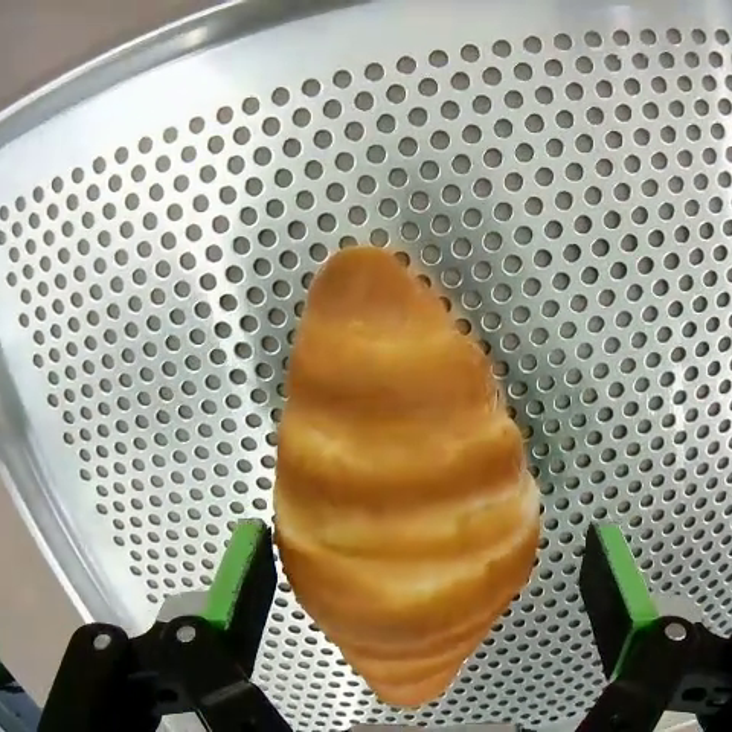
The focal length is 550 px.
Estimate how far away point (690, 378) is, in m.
0.156
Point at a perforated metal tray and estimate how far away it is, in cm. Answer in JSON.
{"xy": [626, 186], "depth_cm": 13.6}
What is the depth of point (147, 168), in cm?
12.8
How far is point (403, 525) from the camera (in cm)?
11.6
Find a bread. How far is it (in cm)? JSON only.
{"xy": [407, 496], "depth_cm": 11.6}
